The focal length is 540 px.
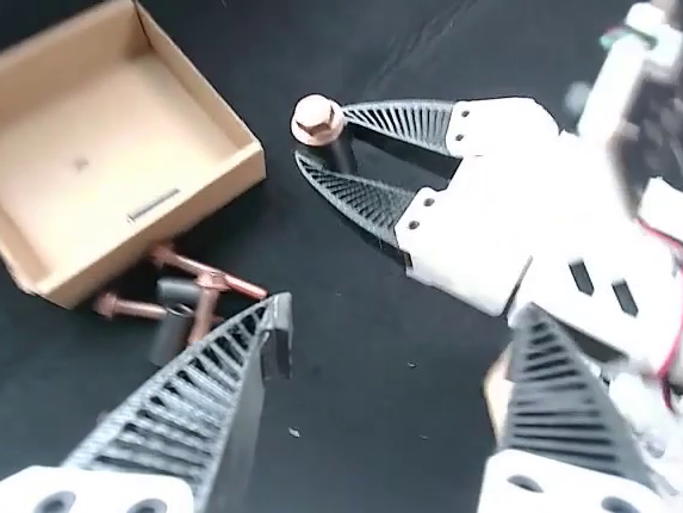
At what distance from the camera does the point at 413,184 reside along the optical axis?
0.40m

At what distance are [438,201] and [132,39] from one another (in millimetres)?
310

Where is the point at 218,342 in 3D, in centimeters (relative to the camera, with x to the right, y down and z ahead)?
(-2.5, 1.7, 11.0)

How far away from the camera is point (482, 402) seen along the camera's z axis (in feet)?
1.14

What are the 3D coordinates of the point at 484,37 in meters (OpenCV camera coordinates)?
(0.124, -0.190, 0.468)

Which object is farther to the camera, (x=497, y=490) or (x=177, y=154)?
(x=177, y=154)

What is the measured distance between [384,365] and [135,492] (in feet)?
0.95

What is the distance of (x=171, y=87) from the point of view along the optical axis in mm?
410

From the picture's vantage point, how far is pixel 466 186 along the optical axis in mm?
223

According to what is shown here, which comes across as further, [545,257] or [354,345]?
[354,345]

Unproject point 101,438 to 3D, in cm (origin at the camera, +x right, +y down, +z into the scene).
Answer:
(-3.7, 2.8, 8.5)

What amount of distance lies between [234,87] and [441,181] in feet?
0.59

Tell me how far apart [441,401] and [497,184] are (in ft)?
0.58

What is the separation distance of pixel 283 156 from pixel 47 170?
0.16 metres

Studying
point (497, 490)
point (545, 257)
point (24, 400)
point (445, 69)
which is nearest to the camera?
point (497, 490)

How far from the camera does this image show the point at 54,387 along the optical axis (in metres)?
0.33

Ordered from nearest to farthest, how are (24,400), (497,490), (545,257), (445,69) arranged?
(497,490)
(545,257)
(24,400)
(445,69)

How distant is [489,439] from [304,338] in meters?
0.13

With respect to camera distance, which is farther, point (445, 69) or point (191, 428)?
point (445, 69)

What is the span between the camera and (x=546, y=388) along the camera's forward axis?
0.10 meters

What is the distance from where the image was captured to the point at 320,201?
39.2 cm

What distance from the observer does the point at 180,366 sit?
10.0 cm

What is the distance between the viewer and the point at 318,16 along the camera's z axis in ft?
1.51
